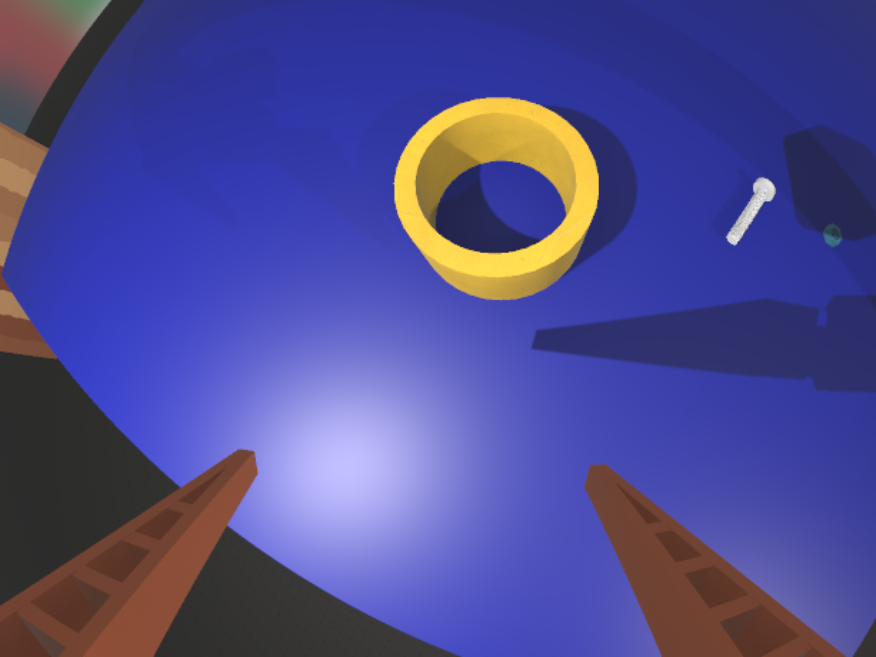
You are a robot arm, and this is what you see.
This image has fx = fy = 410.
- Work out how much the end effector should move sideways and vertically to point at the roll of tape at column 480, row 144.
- right 3.0cm; up 11.0cm
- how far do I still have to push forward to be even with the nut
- 9.3cm
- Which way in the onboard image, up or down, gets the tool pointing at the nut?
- up
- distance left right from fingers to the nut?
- right 27.3cm
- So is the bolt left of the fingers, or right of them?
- right
